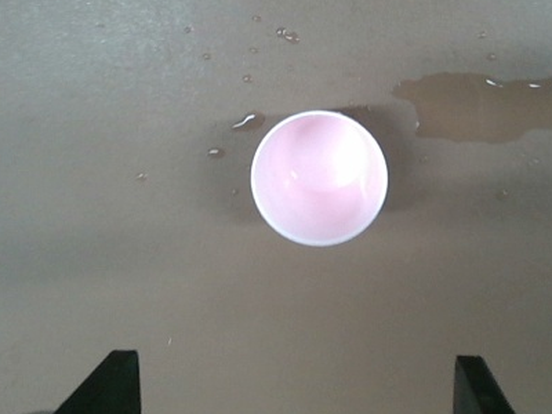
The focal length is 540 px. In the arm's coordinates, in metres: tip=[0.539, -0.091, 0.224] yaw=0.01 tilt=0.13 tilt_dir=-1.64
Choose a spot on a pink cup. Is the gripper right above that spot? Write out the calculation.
Pink cup: pixel (319, 173)
Spot straight below the gripper: (320, 199)
Offset right in the picture ≈ 0.000 m
Offset up in the picture ≈ 0.020 m
Picture right, in the arm's axes = (cos(yaw), sin(yaw)) = (cos(0.01), sin(0.01)) = (1.000, 0.010)
Picture up, in the arm's axes = (-sin(yaw), cos(yaw)) = (-0.010, 1.000)
Move = offset right × picture right + offset up × picture up = 0.000 × (1.000, 0.010) + 0.020 × (-0.010, 1.000) = (0.000, 0.020) m
Target = tip + move = (0.539, -0.091) + (0.000, 0.020) = (0.539, -0.071) m
Distance to move = √(0.000² + 0.020²) = 0.02000 m
Lined up (within 0.02 m)? 0.02000 ≥ 0.02, so no
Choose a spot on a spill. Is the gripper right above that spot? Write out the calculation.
Spill: pixel (460, 106)
Spot straight below the gripper: (320, 199)
Offset right in the picture ≈ 0.099 m
Offset up in the picture ≈ 0.065 m
Picture right, in the arm's axes = (cos(yaw), sin(yaw)) = (cos(0.01), sin(0.01)) = (1.000, 0.010)
Picture up, in the arm's axes = (-sin(yaw), cos(yaw)) = (-0.010, 1.000)
Move = offset right × picture right + offset up × picture up = 0.099 × (1.000, 0.010) + 0.065 × (-0.010, 1.000) = (0.098, 0.066) m
Target = tip + move = (0.539, -0.091) + (0.098, 0.066) = (0.637, -0.025) m
Distance to move = √(0.098² + 0.066²) = 0.118 m
Lined up (within 0.02 m)? 0.118 ≥ 0.02, so no
